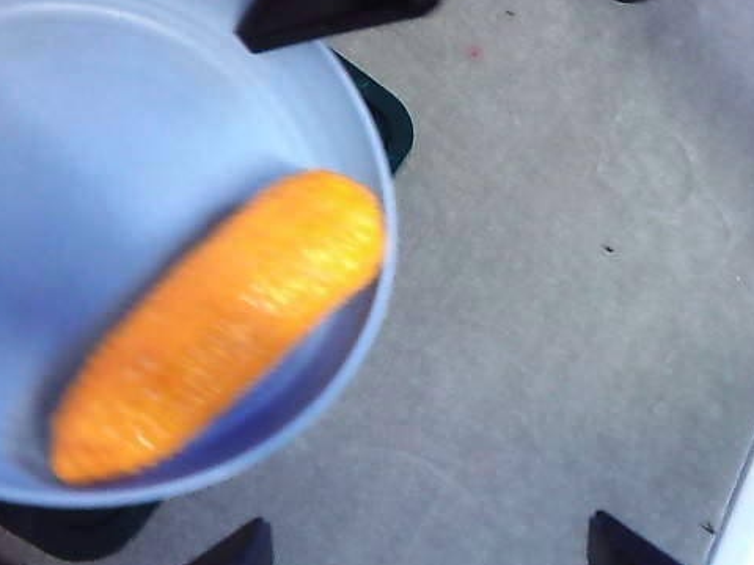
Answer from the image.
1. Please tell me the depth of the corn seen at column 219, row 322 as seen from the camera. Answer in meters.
Somewhere near 0.24 m.
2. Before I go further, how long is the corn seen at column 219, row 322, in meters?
It measures roughly 0.14 m.
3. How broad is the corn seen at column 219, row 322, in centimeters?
Roughly 5 cm.
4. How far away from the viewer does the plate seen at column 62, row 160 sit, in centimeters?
The camera is 24 cm from the plate seen at column 62, row 160.
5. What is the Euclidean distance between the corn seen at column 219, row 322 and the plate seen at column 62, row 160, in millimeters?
Looks like 74 mm.
